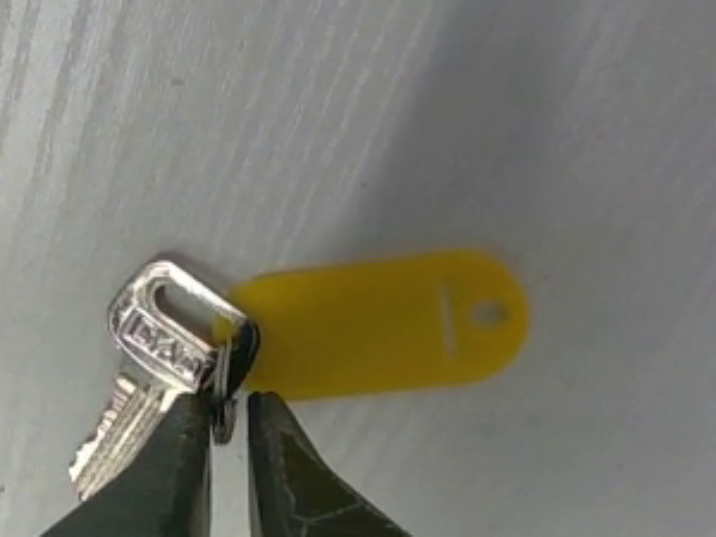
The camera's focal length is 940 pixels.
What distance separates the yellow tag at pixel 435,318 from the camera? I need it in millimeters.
Roughly 143 mm
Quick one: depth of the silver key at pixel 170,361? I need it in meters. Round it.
Roughly 0.15 m
